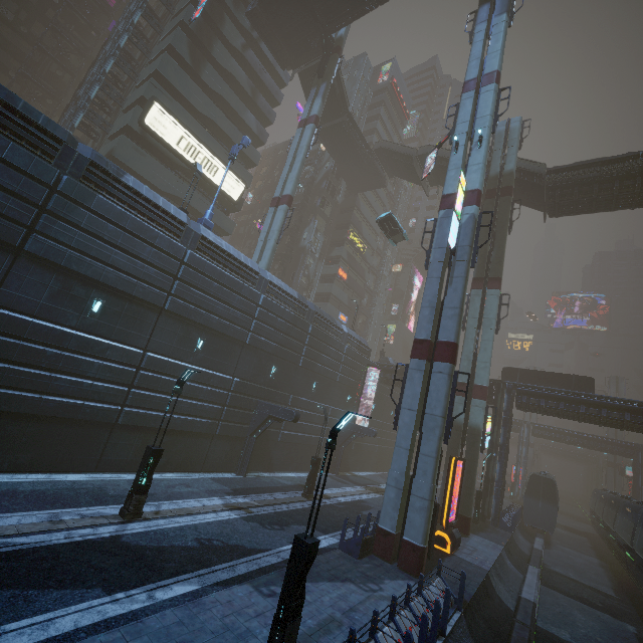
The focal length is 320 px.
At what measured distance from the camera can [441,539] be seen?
17203 millimetres

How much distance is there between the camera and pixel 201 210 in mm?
31062

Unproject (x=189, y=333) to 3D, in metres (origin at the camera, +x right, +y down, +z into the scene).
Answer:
(-7.58, 0.66, 18.45)

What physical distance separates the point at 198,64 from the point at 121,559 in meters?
37.5

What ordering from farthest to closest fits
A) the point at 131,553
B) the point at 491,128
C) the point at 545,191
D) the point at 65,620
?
1. the point at 545,191
2. the point at 491,128
3. the point at 131,553
4. the point at 65,620

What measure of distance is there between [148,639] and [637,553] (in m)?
28.3

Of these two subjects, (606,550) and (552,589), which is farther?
(606,550)

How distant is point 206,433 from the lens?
64.1 ft

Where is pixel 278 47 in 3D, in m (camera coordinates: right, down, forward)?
(-4.60, -29.49, 34.62)

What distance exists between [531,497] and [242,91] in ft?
169

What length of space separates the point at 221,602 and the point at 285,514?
8.15 meters

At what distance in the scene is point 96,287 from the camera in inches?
579

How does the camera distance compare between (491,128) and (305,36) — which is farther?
(305,36)

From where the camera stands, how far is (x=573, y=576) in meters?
23.1

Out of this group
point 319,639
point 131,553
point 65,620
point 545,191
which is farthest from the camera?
point 545,191

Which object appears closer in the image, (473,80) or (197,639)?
(197,639)

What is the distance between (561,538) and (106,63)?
213ft

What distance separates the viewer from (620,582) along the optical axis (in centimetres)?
2478

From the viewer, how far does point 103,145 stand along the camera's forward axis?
91.1 feet

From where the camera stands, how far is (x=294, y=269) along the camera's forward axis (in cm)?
4247

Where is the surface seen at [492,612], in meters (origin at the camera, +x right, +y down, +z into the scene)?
(7.36, 12.50, 13.81)

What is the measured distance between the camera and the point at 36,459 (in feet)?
43.7

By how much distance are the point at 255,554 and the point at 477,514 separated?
861 inches
